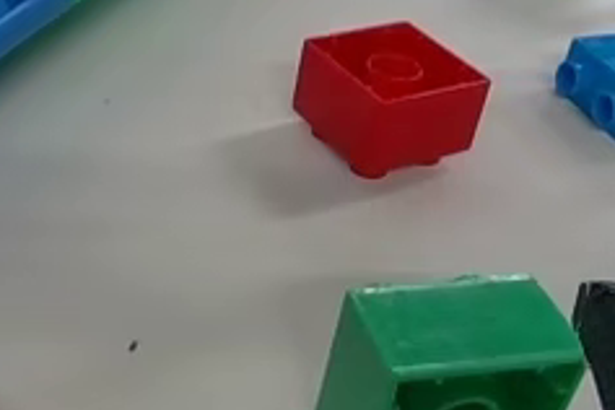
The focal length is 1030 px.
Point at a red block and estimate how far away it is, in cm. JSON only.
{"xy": [385, 97], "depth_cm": 23.6}
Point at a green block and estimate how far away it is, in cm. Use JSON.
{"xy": [455, 377], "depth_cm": 14.5}
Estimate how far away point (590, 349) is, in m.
0.10
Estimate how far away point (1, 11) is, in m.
0.22
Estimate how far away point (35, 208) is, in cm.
22.0
